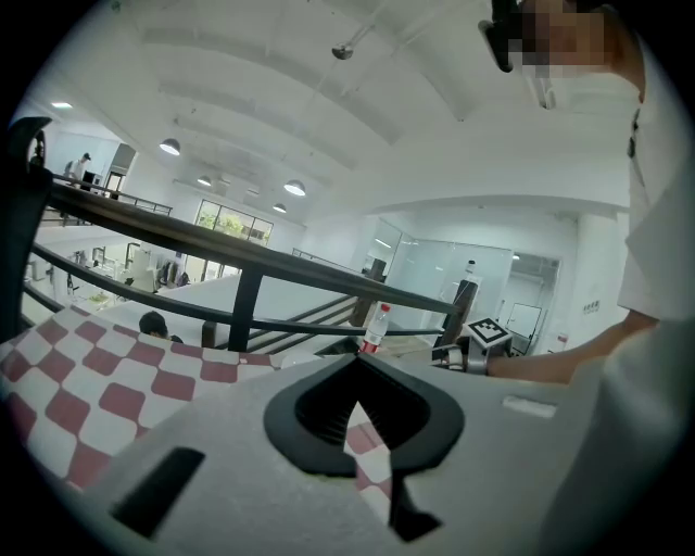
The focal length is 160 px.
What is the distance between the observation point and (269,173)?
4245mm

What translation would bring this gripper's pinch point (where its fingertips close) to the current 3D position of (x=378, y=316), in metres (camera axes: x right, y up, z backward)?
(0.089, -0.089, -0.473)

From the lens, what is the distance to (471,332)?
235 mm

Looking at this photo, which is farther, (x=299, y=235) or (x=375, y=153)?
(x=299, y=235)

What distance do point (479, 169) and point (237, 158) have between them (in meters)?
5.811

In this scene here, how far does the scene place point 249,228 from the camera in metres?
5.119

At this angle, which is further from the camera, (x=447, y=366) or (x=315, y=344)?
(x=315, y=344)

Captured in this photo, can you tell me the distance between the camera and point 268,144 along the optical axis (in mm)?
3339

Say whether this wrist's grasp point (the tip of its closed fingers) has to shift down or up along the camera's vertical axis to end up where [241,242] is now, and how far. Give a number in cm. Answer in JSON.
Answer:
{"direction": "up", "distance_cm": 15.2}

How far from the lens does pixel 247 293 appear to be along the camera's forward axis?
45.1cm

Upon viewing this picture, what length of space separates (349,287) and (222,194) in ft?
20.946

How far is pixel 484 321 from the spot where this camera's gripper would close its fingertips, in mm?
280

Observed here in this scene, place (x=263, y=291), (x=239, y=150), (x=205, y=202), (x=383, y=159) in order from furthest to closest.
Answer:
(x=205, y=202), (x=239, y=150), (x=383, y=159), (x=263, y=291)

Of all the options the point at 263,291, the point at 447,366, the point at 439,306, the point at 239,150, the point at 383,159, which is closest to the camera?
the point at 447,366

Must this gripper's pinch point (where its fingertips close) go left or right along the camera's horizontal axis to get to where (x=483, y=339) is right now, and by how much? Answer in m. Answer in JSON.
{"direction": "right", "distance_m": 0.206}

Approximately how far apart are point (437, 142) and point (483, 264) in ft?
8.317

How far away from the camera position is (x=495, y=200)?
1.361m

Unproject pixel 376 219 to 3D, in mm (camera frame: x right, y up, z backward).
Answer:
(563, 1321, -3632)

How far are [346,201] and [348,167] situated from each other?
3.787 ft

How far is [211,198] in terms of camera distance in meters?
4.240

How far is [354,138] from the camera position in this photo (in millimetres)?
2934

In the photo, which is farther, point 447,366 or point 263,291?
point 263,291

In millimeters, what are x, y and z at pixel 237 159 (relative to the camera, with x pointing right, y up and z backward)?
(-3405, 3533, -3683)

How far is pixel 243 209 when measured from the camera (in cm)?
485.9

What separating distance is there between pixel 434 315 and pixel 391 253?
1.984m

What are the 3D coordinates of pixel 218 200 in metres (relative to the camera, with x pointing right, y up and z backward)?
(-4.507, 2.622, -4.390)

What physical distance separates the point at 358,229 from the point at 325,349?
2.515m
